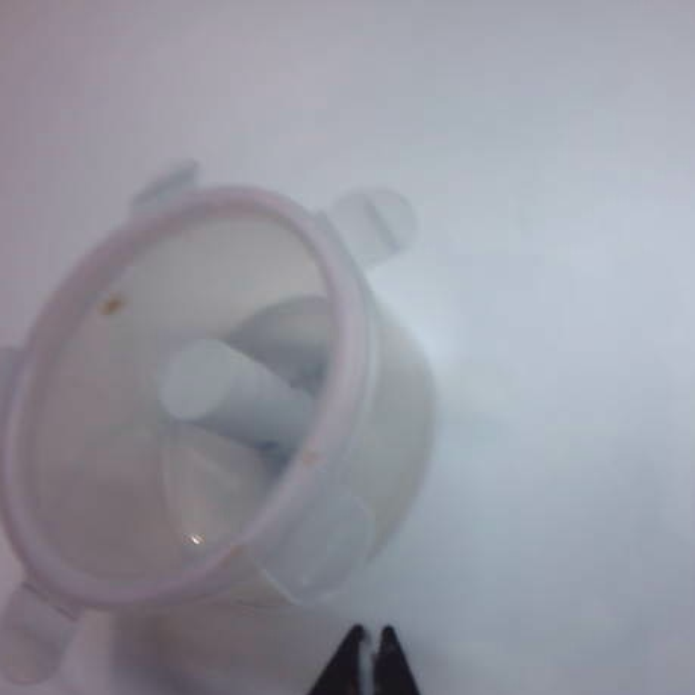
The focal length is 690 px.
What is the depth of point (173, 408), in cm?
25.6
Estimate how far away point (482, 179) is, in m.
0.32
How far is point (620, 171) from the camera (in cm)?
29.6
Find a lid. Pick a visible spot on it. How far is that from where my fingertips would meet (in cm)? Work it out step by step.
Where the fingertips would meet: pixel (368, 629), depth ≈ 9.6 cm
Lid: pixel (197, 359), depth ≈ 26.1 cm
Forward = object depth − fingertip depth = 26.1 − 9.6 = 16.5 cm
Right of the fingertips ≈ -8.0 cm
Down from the fingertips ≈ -3.8 cm
Distance = √(forward² + right² + down²) = √(16.5² + (-8.0)² + (-3.8)²) = 18.7 cm
